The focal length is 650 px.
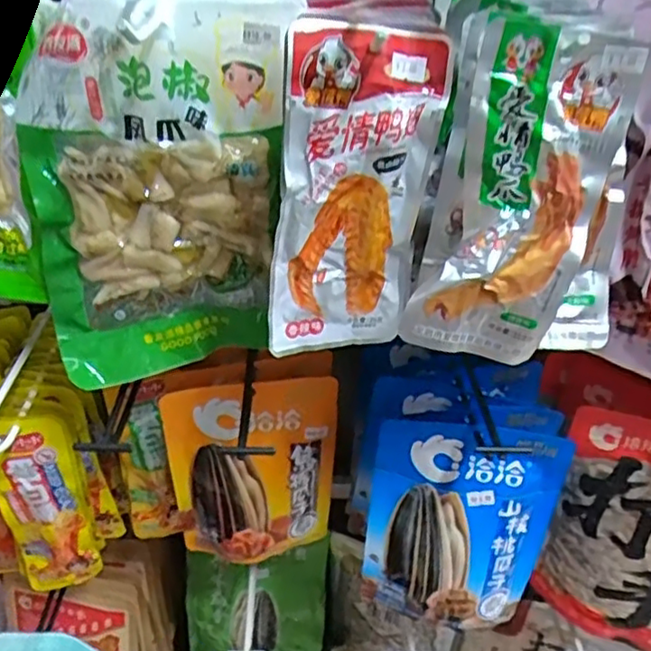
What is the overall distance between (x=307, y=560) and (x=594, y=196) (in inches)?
24.41

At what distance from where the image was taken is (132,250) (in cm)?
45.7

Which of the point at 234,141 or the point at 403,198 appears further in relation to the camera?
the point at 234,141

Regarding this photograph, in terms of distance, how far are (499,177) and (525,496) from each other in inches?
11.52

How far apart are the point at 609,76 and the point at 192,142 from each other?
0.825ft

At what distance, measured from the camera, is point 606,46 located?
349 millimetres

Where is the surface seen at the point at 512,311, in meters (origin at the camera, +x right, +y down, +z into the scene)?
(0.110, -0.008, 0.386)

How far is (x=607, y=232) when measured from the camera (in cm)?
40.2

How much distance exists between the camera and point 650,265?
17.53 inches

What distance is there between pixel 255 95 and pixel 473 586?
44.2 centimetres

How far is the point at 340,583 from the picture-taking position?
866 mm

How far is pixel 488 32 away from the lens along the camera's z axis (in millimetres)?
349

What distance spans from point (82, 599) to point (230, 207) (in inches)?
21.49

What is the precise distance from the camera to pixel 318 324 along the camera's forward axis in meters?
0.425

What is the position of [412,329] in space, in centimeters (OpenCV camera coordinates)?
(5.1, 0.2, 38.7)

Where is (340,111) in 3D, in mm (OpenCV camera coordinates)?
(8, -118, 362)

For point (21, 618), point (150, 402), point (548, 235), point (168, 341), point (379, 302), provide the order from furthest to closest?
1. point (21, 618)
2. point (150, 402)
3. point (168, 341)
4. point (379, 302)
5. point (548, 235)

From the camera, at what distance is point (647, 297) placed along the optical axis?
1.487 feet

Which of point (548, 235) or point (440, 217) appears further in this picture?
point (440, 217)

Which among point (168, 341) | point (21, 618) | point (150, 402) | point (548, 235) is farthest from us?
point (21, 618)

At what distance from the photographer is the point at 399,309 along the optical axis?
0.438m

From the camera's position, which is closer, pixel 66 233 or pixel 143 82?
pixel 143 82

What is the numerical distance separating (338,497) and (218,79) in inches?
22.04
